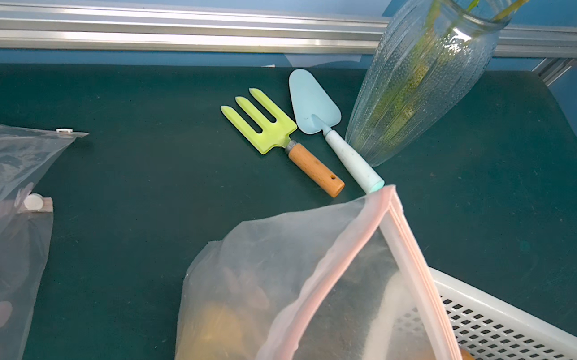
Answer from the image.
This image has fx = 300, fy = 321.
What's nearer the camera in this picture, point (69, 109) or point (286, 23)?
Point (69, 109).
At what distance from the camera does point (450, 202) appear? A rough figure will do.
17 inches.
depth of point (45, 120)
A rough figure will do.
13 inches.
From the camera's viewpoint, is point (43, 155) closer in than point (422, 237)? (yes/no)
Yes.
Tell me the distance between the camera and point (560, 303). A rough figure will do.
16 inches.
